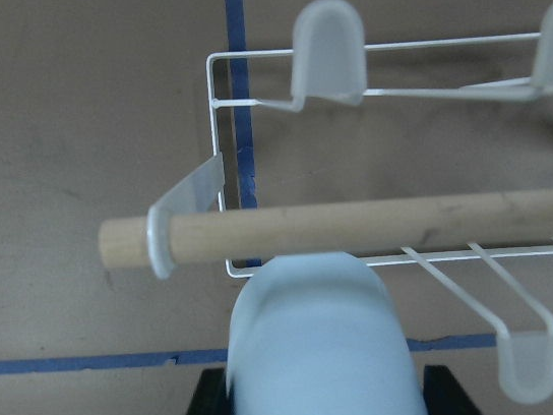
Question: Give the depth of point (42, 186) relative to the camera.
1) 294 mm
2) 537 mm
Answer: 1

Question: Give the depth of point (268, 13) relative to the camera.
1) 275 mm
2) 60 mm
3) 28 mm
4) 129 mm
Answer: 1

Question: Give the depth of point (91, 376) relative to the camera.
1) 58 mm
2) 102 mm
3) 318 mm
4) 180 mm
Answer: 3

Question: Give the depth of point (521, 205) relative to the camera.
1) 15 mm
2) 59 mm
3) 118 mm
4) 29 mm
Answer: 3

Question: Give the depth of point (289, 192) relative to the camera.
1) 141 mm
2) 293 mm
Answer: 2

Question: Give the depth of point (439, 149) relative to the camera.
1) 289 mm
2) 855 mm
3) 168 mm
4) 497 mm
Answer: 1

